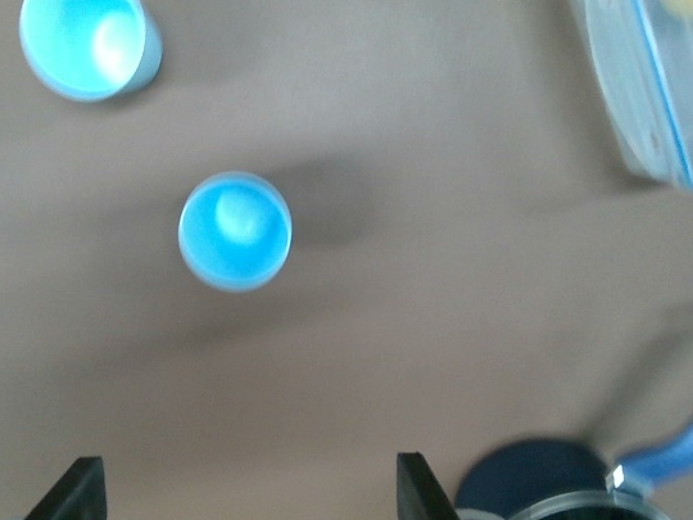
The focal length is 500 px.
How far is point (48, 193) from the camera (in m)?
0.416
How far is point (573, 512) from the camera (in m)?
0.398
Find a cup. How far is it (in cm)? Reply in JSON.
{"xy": [235, 220], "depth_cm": 40.7}
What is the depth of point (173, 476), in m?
0.499
